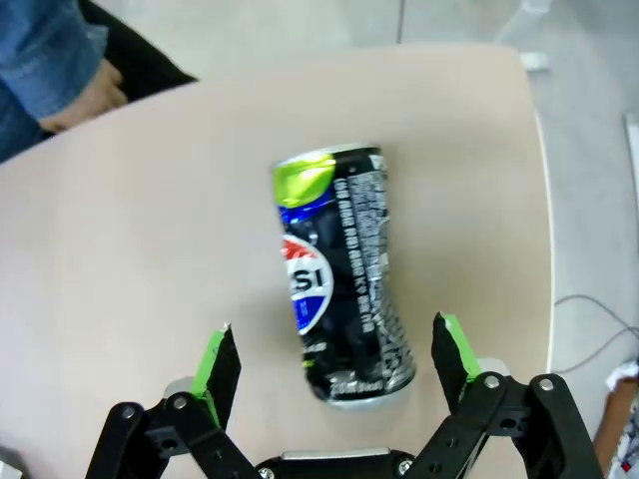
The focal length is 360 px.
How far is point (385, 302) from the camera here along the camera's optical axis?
150 mm

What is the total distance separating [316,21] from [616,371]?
162.1 centimetres

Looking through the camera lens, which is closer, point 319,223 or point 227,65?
point 319,223

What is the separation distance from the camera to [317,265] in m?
0.145

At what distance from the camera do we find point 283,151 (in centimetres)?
18.6

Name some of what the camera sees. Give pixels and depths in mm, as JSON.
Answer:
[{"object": "black can", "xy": [339, 298], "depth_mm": 146}, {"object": "table", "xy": [151, 279], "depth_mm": 204}]

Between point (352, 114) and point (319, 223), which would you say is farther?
point (352, 114)

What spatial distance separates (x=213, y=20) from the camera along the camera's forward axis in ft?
3.471

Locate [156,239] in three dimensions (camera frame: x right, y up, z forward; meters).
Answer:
(-0.097, 0.004, 0.201)

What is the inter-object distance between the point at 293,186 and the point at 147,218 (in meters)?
0.110

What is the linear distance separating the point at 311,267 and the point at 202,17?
1.296 m

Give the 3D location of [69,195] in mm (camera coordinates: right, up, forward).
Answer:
(-173, 36, 208)

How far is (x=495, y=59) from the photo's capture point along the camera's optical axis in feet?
0.542

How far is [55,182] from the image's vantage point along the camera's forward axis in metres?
0.209

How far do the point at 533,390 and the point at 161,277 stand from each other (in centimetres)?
19.6

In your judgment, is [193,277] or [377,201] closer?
[377,201]

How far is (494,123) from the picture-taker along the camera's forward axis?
169mm

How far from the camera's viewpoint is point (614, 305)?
0.951 m
